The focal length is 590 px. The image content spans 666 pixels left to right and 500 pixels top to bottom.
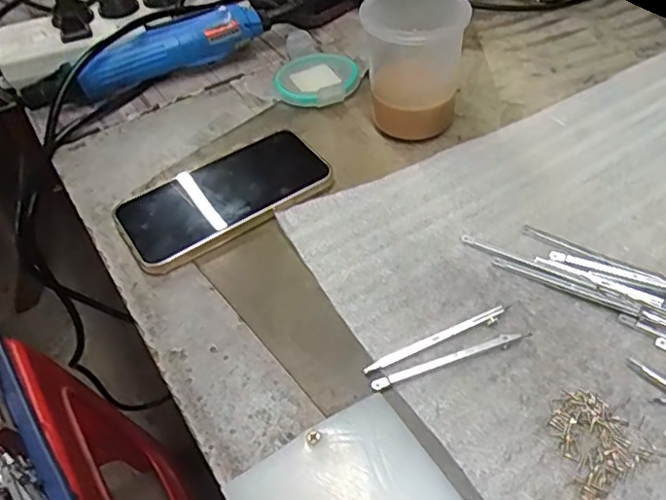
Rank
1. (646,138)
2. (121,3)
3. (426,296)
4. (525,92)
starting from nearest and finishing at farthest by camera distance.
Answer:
1. (426,296)
2. (646,138)
3. (525,92)
4. (121,3)

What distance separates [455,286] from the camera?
0.366m

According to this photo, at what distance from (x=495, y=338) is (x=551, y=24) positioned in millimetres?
343

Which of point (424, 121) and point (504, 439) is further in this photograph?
point (424, 121)

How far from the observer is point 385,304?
1.187 ft

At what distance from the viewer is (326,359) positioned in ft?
1.116

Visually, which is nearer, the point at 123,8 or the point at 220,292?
the point at 220,292

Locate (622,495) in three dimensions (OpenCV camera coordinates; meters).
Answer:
(0.140, 0.119, 0.278)

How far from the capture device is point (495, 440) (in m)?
0.303

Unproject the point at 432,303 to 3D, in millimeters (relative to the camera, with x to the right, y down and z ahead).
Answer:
(61, 32, 358)

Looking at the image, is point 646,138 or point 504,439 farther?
point 646,138

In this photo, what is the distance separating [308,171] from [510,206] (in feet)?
0.474

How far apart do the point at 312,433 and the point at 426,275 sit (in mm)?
124

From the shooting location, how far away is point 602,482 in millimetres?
283

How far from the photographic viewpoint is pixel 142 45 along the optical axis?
495 mm

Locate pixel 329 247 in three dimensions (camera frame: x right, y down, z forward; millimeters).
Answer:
(-2, -2, 390)

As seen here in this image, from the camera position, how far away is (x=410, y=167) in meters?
0.430

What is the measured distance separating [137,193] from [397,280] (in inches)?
8.06

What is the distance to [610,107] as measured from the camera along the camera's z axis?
455 mm

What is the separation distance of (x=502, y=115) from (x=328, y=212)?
17.3 centimetres

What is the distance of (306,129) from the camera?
1.548 ft

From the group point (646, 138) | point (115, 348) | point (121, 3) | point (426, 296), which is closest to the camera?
point (426, 296)

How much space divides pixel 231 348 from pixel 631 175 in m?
0.299
